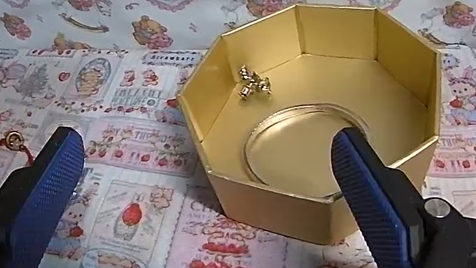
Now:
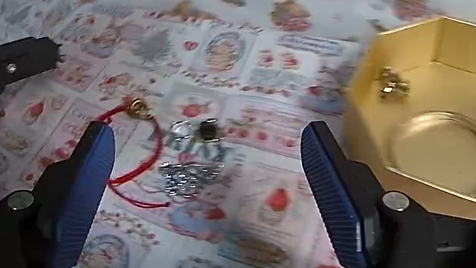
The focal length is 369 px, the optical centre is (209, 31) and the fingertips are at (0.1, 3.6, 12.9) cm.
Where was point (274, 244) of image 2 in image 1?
[128, 258]
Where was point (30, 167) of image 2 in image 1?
out of view
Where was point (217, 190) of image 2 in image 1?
[77, 209]
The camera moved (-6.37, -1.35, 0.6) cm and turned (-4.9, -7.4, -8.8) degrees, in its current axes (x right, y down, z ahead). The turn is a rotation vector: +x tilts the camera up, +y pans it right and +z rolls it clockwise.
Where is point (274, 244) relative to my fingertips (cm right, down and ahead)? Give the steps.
In image 1: (128, 258)
Lens distortion: too large to triangulate
Depth by eye ≈ 15.2 cm
Right of the camera ≈ 3.1 cm
Down from the camera ≈ 10.1 cm
Offset = (right, down, depth) - fingertips = (3.1, 10.1, 15.2) - (0.1, 3.6, 12.9) = (3.0, 6.5, 2.3) cm
Would the fingertips close on that exact spot? no
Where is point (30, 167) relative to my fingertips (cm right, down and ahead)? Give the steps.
In image 1: out of view, so can't triangulate
Depth by eye ≈ 20.3 cm
Right of the camera ≈ -11.3 cm
Down from the camera ≈ 8.7 cm
Offset = (right, down, depth) - fingertips = (-11.3, 8.7, 20.3) - (0.1, 3.6, 12.9) = (-11.4, 5.1, 7.4) cm
Would the fingertips close on that exact spot? no
